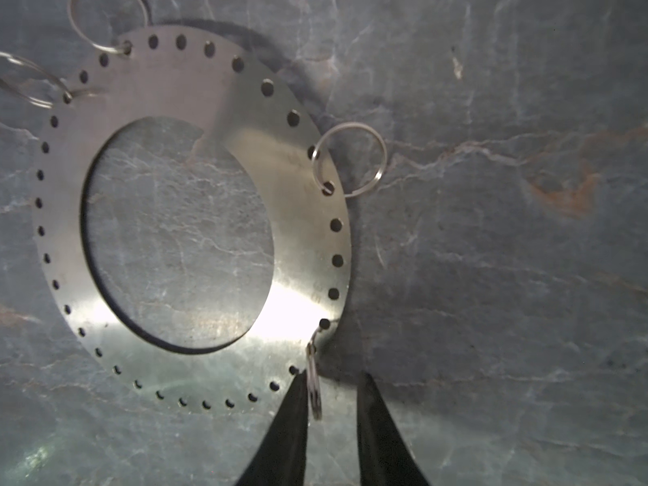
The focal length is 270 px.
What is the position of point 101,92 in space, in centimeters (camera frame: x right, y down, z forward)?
(-8.5, -5.4, 10.5)

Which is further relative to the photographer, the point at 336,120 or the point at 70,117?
the point at 70,117

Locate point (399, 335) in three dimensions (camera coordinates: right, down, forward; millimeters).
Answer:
(27, 31, 97)

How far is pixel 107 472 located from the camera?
14.1 centimetres

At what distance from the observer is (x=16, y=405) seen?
14.7 centimetres

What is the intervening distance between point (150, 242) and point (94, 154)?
0.039 m

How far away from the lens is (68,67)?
0.348 feet

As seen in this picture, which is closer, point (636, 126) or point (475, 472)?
point (636, 126)

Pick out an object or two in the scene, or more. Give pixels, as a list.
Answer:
- small split ring (315, 387)

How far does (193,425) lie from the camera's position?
4.90 inches

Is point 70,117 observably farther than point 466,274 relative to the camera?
Yes

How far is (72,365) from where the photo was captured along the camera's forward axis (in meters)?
0.133

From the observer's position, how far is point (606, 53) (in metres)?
0.071

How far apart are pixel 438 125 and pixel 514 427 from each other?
0.099m

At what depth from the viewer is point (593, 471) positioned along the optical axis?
0.300ft

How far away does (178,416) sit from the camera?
12.5 centimetres

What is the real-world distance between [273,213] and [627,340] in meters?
0.119

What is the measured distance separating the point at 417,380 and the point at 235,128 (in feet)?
0.349
